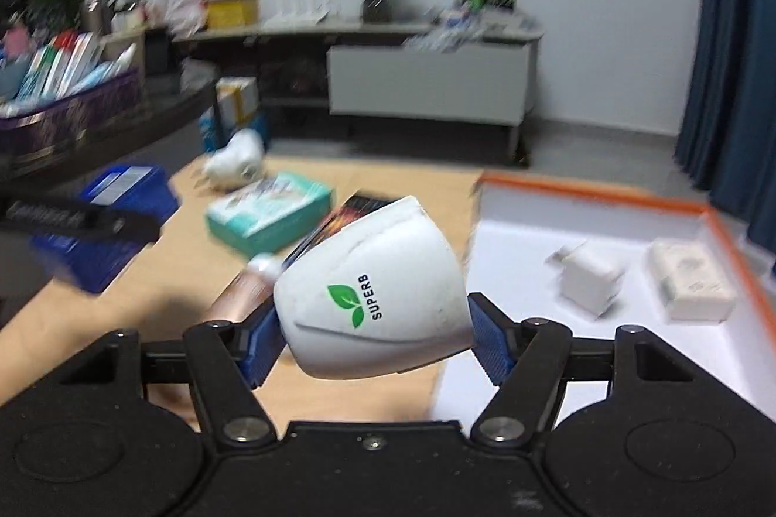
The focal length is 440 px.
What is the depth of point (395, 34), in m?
1.334
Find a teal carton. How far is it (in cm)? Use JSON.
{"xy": [265, 216], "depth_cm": 35.7}
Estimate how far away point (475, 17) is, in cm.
140.7
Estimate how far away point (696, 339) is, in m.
0.247
